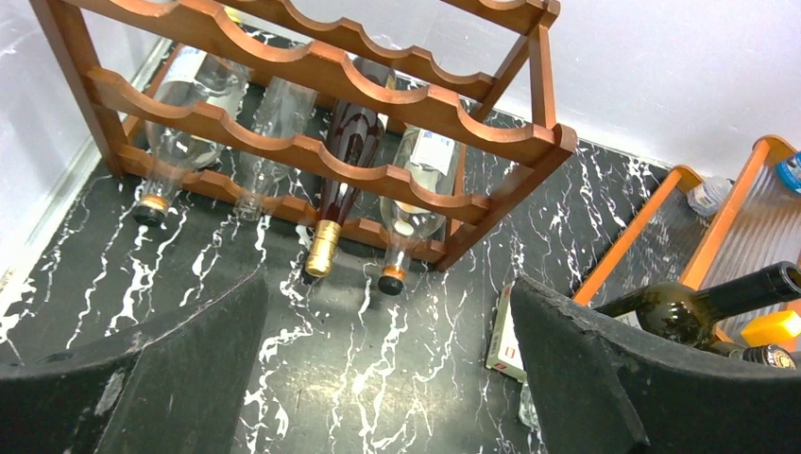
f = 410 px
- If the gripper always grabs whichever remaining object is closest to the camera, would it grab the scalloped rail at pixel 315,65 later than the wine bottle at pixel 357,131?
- no
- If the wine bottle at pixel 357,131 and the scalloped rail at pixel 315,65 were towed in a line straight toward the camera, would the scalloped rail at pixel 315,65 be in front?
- yes
